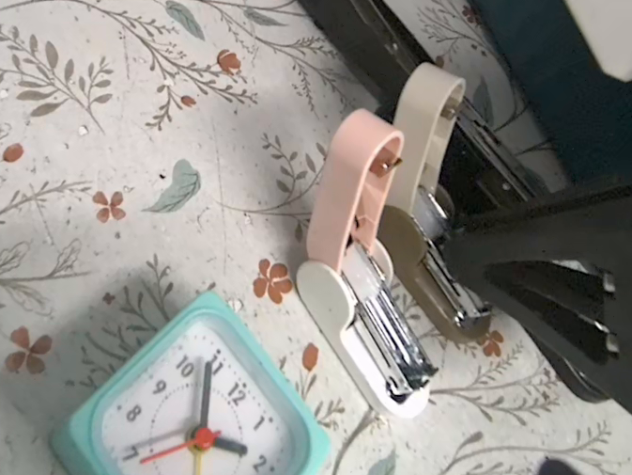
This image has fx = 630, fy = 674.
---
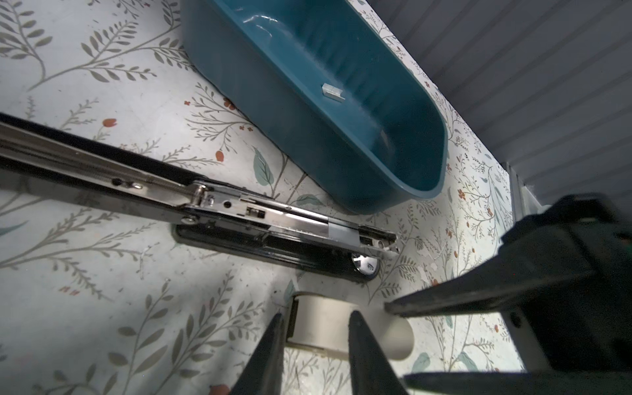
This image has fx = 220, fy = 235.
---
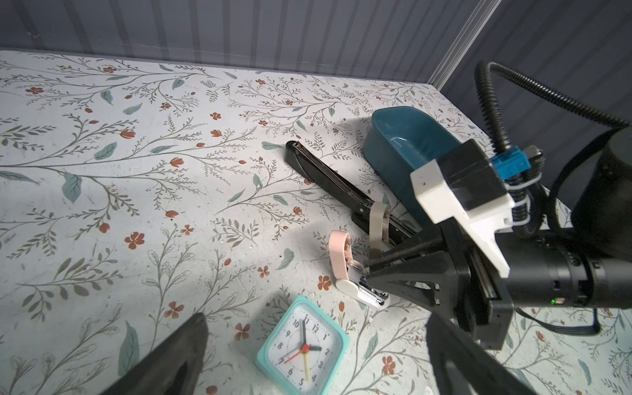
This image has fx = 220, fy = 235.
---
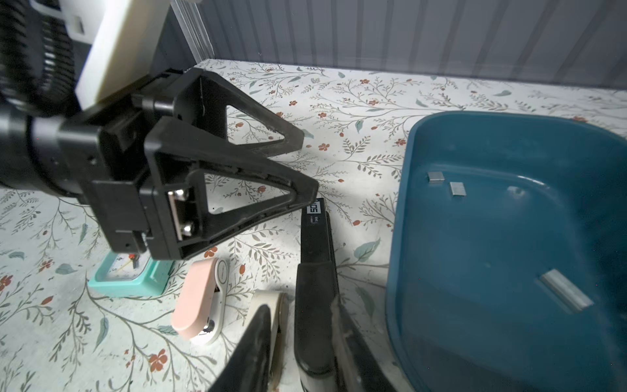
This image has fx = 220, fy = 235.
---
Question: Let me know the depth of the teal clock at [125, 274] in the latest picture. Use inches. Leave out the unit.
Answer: 8.5

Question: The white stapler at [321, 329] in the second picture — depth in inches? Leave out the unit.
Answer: 4.5

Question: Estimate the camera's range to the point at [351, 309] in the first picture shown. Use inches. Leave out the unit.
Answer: 9.5

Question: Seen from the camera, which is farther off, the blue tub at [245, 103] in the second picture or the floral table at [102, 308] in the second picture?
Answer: blue tub

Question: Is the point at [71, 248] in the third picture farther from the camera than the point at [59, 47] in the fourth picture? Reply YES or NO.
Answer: YES

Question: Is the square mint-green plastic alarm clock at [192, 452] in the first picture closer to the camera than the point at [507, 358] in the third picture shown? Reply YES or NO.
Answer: YES

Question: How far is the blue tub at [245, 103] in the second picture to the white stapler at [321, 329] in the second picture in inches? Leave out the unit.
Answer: 5.9

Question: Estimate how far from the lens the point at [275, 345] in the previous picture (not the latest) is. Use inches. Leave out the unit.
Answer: 7.3

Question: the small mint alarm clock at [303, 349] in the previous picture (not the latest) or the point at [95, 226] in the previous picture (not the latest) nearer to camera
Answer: small mint alarm clock at [303, 349] in the previous picture (not the latest)

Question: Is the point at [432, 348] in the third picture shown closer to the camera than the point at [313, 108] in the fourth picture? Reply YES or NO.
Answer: YES

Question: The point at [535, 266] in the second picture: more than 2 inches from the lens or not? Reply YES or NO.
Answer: YES

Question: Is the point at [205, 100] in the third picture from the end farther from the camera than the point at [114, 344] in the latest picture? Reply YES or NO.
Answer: NO

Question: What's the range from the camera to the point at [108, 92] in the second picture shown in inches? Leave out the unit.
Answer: 5.4

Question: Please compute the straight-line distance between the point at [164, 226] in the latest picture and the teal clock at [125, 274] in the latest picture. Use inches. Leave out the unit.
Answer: 6.7

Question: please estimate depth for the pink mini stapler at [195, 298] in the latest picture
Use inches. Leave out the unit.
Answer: 7.0

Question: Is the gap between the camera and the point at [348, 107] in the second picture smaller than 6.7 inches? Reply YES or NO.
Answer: NO

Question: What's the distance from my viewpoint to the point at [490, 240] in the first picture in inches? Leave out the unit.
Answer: 10.0

